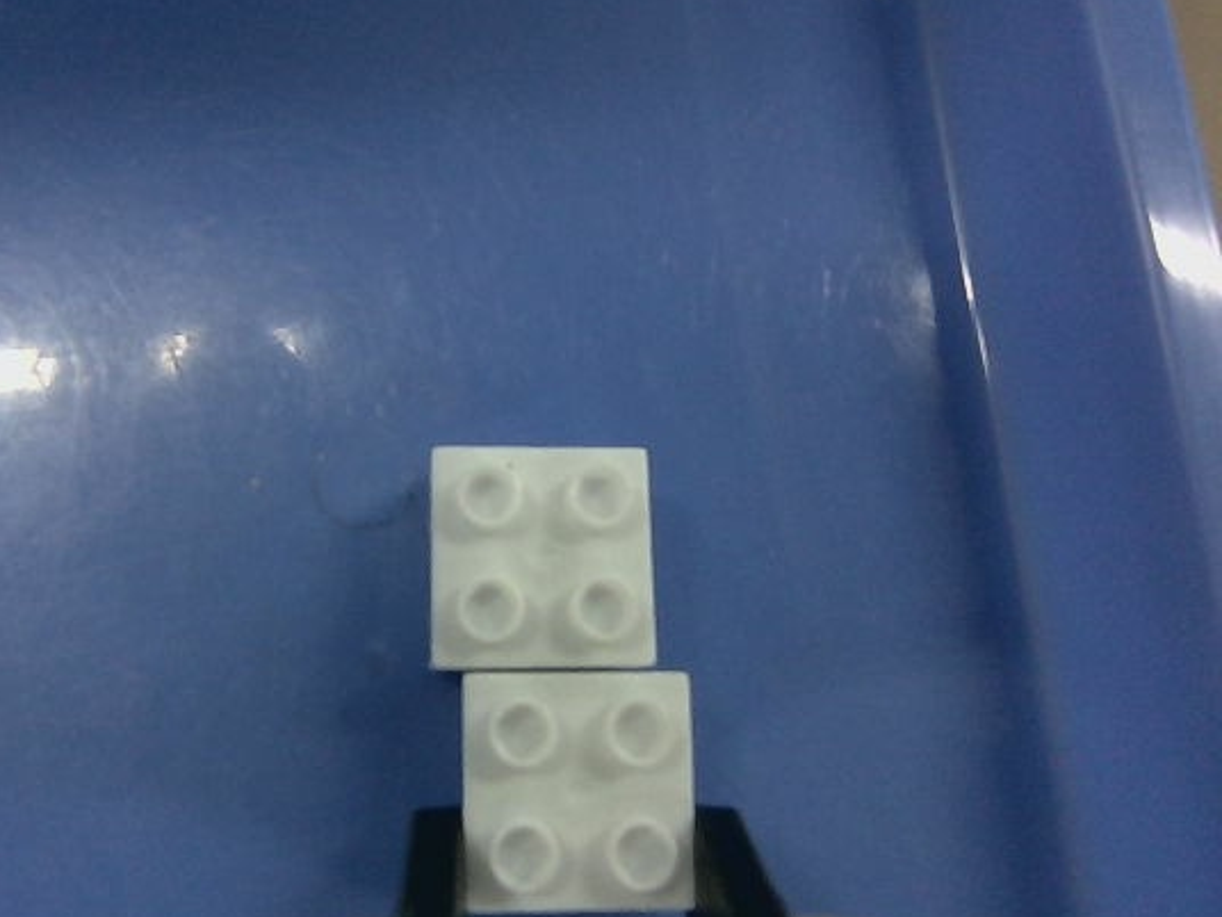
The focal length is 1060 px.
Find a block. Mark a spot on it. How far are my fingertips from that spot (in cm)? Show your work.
Where the fingertips would meet: at (575, 874), depth: about 16.0 cm
Block: at (575, 760), depth: about 14.3 cm
Ahead = object depth - fingertip depth = 14.3 - 16.0 = -1.7 cm
Right of the fingertips: about -0.1 cm
Down from the fingertips: about -2.2 cm
Straight-line distance = sqrt(ahead^2 + right^2 + down^2) = sqrt((-1.7)^2 + (-0.1)^2 + (-2.2)^2) = 2.8 cm
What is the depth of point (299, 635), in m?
0.164
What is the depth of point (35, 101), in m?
0.179
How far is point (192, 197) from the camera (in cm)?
17.8
